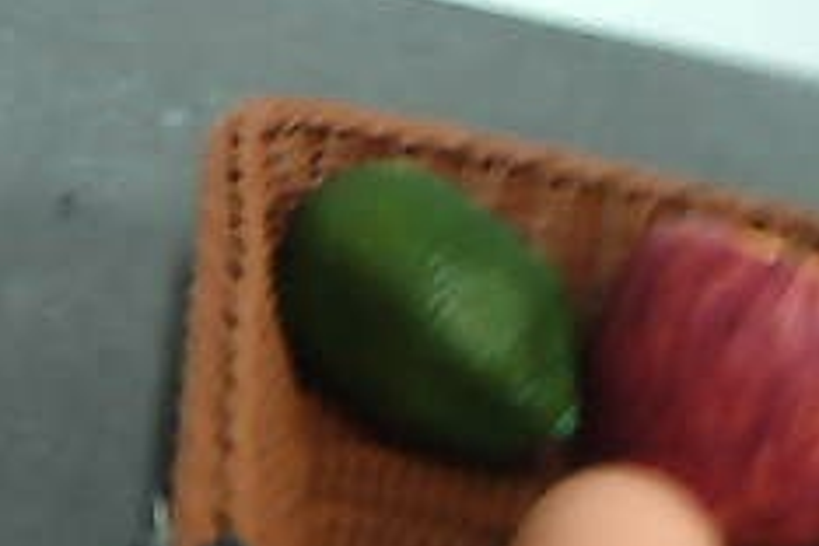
(1) Toward which side of the frame must the red apple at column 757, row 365 be moved to get to the green lime-like fruit at column 421, row 313? Say left or right.
Solution: left
(2) Is the green lime-like fruit at column 421, row 313 slimmer than 4 cm? (yes/no)
Solution: no
